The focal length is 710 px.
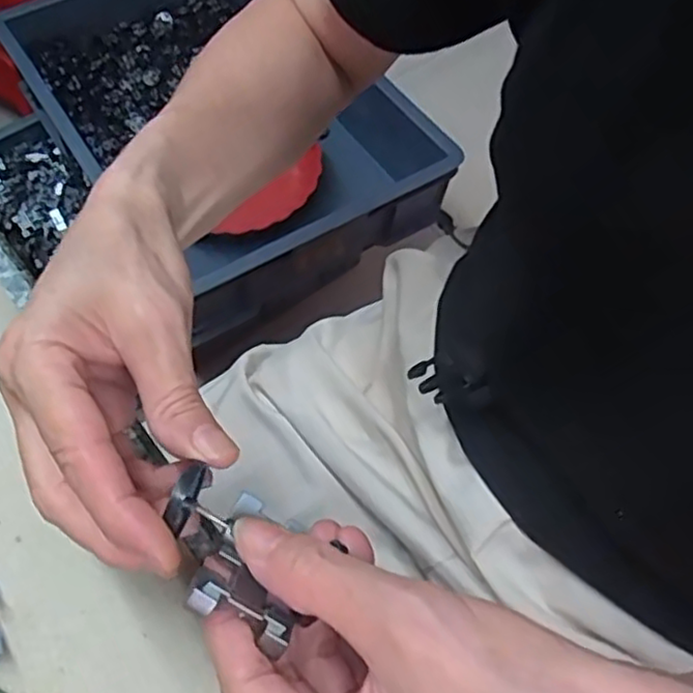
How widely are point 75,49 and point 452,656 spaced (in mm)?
1079

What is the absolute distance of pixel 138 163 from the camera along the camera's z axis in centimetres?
26.3

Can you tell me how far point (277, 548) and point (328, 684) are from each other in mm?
51

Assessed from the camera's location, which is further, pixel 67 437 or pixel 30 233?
pixel 30 233

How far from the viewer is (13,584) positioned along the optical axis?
0.26 m

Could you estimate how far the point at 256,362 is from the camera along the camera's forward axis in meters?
0.52

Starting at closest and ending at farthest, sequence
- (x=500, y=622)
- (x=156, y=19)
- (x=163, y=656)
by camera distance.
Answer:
1. (x=500, y=622)
2. (x=163, y=656)
3. (x=156, y=19)

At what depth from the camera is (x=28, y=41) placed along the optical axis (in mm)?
992

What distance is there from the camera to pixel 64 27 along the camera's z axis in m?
1.01

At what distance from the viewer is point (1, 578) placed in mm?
256

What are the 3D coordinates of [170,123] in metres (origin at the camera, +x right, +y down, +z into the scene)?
(-0.074, -0.093, 0.288)

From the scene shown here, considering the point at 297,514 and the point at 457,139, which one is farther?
the point at 457,139

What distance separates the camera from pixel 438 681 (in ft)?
0.57

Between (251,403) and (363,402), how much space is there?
3.30 inches

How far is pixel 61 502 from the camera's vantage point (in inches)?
8.27

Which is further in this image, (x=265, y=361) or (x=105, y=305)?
(x=265, y=361)

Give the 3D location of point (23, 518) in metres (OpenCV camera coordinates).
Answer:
(-0.128, 0.068, 0.266)

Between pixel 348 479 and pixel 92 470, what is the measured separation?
258 mm

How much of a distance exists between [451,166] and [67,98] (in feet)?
1.83

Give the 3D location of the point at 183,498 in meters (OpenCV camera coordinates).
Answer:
(-0.050, 0.046, 0.212)

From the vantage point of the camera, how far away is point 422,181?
2.869ft

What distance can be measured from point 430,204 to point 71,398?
0.79m

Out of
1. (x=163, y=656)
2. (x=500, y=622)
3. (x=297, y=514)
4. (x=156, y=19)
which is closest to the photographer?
(x=500, y=622)
